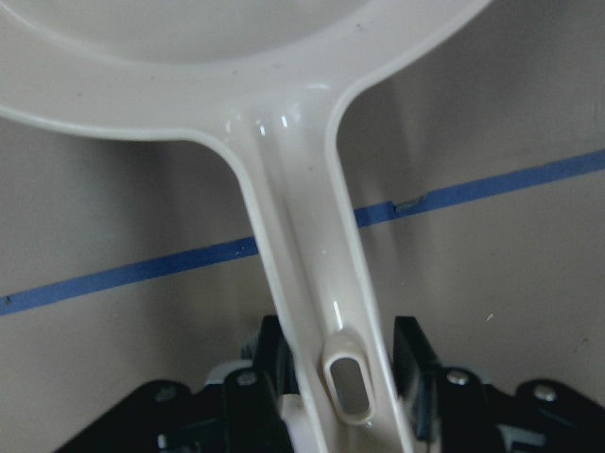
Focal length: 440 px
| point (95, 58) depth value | 0.17 m |
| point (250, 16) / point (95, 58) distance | 0.06 m |
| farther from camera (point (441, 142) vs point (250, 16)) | point (441, 142) |
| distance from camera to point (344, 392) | 0.15 m |
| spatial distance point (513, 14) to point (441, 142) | 0.06 m |
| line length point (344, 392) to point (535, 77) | 0.15 m |
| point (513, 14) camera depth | 0.18 m |
